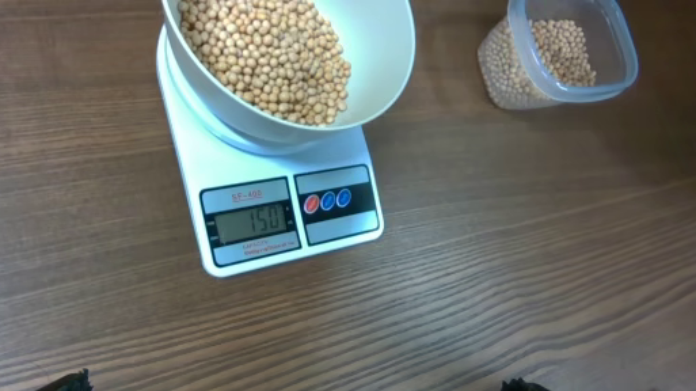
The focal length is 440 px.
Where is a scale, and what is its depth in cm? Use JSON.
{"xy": [282, 198], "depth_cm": 32.7}
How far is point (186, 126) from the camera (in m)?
0.305
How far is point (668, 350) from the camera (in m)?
0.509
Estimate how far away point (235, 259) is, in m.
0.309
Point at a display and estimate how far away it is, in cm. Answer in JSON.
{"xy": [261, 221], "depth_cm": 32.0}
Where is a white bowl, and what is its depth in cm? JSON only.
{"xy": [372, 22], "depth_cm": 32.0}
